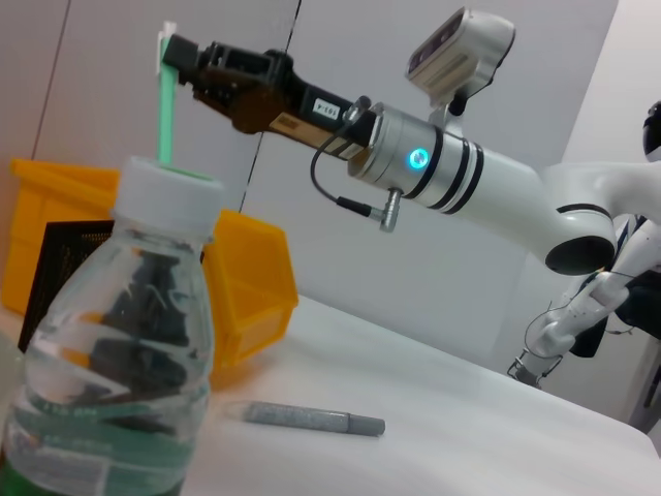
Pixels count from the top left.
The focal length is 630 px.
Prompt: Does the point at (635,384) appear deeper in the image than the point at (548,477)?
[A] Yes
[B] No
Response: A

Prompt: Tell me how much more distant the point at (631,307) is than the point at (256,262).
[A] 0.901m
[B] 1.310m
[C] 2.770m
[D] 1.905m
Response: B

Prompt: What depth does the camera see the art knife near (305,417) at?
[A] 0.239m
[B] 0.122m
[C] 0.469m
Response: C

Prompt: Please identify which of the point at (546,57) and the bottle cap near (165,191) is nearest the camera.
[A] the bottle cap near (165,191)
[B] the point at (546,57)
Response: A

